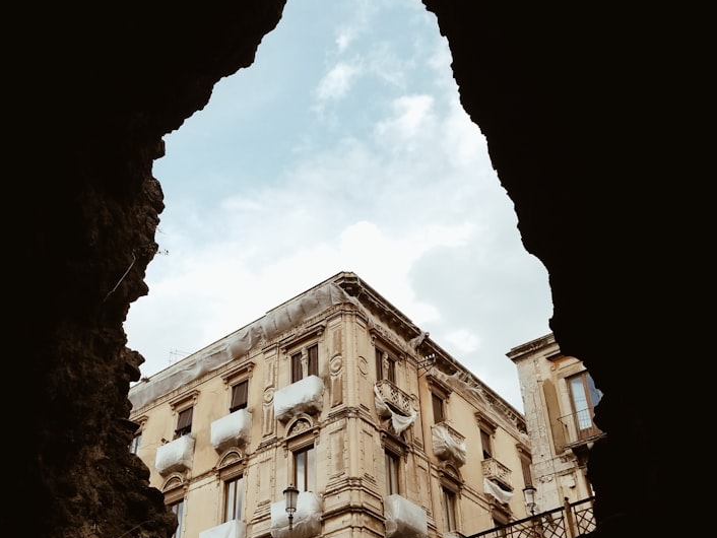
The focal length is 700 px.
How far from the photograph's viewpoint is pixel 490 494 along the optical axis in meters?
24.0

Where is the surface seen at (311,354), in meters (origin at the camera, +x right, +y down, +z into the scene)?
(-1.50, 2.72, 22.12)

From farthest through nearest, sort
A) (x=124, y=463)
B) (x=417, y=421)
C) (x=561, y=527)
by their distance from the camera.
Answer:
(x=417, y=421), (x=561, y=527), (x=124, y=463)

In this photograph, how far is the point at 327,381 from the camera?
827 inches

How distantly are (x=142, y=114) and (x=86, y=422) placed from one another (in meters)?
2.14

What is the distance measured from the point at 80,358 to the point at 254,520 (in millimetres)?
16457

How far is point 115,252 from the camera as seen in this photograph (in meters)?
4.74

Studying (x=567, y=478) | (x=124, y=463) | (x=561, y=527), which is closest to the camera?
(x=124, y=463)

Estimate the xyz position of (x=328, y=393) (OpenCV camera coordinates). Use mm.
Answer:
(-890, 3691, 20673)

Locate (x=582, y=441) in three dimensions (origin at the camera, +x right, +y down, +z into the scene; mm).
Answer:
(5601, 4324, 17781)

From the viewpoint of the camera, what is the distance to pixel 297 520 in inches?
712

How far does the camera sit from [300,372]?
2211cm

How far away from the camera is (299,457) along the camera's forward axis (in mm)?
20281

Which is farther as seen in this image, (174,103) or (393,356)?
(393,356)

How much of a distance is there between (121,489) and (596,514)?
3.15 m

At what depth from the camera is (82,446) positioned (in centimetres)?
445

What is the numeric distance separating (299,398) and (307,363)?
166cm

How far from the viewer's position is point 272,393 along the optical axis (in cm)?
2195

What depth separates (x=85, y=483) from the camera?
444cm

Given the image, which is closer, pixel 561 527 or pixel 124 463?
pixel 124 463

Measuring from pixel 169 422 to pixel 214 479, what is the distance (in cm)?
375

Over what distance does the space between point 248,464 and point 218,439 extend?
1.31 m

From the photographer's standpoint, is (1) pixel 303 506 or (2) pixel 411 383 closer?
(1) pixel 303 506
